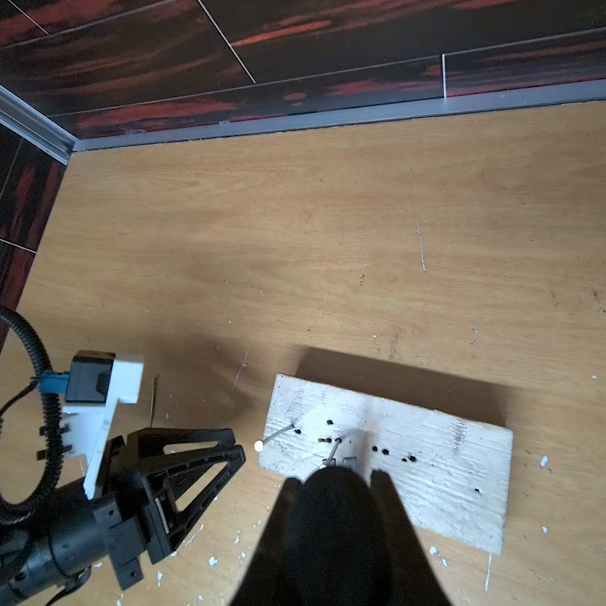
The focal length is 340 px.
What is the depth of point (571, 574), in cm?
24.7
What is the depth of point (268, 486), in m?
0.339
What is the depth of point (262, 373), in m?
0.371
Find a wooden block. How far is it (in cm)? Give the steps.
Location: (445, 455)
Endpoints: (265, 429), (507, 492)
Apparent size = √((507 − 265)² + (492 − 429)²) = 250 px
Physical size ≈ 19.7 cm
Distance from the camera = focal length × physical size ÷ apparent size = 340 × 19.7 ÷ 250 = 26.8 cm
